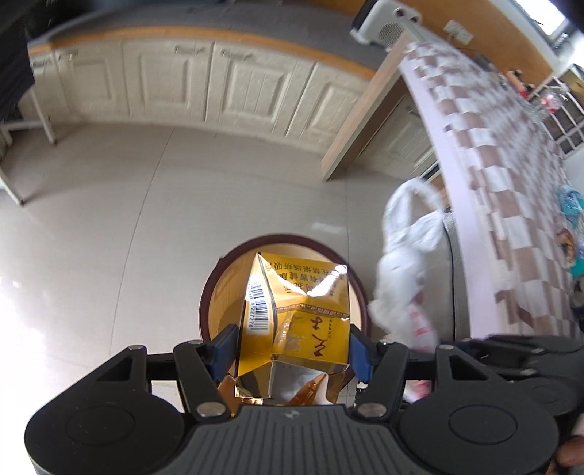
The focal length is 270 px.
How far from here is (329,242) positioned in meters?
1.015

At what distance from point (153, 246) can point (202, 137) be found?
517 mm

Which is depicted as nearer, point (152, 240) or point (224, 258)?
point (224, 258)

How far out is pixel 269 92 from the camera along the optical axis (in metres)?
0.839

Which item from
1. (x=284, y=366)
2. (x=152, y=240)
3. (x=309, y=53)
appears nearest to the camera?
(x=284, y=366)

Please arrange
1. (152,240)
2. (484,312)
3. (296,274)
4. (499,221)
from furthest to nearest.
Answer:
(152,240) > (484,312) > (499,221) > (296,274)

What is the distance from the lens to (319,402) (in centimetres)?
12.5

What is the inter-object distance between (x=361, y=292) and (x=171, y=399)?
25.43 inches

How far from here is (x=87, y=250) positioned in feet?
2.431

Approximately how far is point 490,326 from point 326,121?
96.3cm

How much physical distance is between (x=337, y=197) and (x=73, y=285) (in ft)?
3.475

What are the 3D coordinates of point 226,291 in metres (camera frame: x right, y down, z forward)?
(-0.103, 0.039, 0.425)

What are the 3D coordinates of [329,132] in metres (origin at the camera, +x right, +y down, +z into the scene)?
(0.156, -0.553, 1.023)

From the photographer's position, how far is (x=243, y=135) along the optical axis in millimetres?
1060

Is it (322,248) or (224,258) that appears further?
(322,248)

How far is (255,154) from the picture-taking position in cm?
105.2

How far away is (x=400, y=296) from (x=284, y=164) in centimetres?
99.3

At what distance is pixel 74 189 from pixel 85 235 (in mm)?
229

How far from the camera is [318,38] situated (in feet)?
2.120

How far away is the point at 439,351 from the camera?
87mm

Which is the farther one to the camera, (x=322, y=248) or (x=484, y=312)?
(x=322, y=248)

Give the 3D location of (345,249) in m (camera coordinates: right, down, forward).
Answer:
(0.206, -0.065, 1.024)

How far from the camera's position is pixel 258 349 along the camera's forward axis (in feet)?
0.414
